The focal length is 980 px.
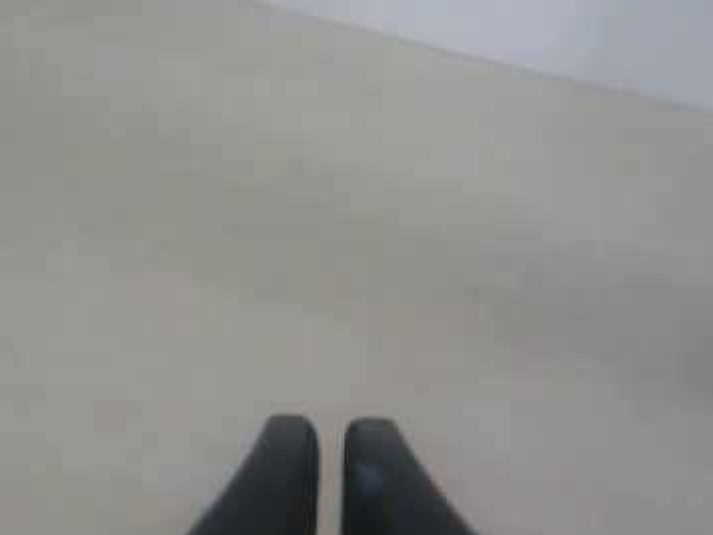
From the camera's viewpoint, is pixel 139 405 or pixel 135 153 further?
pixel 135 153

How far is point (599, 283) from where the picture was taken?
48.3 centimetres

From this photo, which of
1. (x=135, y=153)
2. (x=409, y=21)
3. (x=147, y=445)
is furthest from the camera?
(x=409, y=21)

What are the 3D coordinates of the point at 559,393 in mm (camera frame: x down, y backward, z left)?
(52, -409, -84)

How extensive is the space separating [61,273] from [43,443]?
0.098 metres

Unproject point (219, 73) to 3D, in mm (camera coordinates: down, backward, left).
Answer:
(-119, -602, 84)

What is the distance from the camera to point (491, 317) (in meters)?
0.444

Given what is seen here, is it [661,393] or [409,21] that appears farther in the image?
[409,21]

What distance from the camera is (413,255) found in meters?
0.475

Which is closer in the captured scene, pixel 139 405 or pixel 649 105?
pixel 139 405

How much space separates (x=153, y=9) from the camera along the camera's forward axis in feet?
2.185

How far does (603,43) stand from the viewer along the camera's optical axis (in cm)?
67.8

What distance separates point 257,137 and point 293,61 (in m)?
0.112

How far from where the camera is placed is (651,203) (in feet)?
1.845

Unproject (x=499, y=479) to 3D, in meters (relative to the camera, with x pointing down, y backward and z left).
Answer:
(0.078, -0.363, -0.052)

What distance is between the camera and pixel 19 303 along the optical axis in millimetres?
394

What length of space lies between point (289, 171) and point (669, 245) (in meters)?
0.206

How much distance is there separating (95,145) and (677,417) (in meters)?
0.309

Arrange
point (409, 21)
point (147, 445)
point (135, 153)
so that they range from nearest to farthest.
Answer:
point (147, 445)
point (135, 153)
point (409, 21)

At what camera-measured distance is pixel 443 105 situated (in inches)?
24.54

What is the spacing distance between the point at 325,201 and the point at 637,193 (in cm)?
19.2

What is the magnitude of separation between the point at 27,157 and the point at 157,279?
114 mm

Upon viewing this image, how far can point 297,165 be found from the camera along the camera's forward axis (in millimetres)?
525
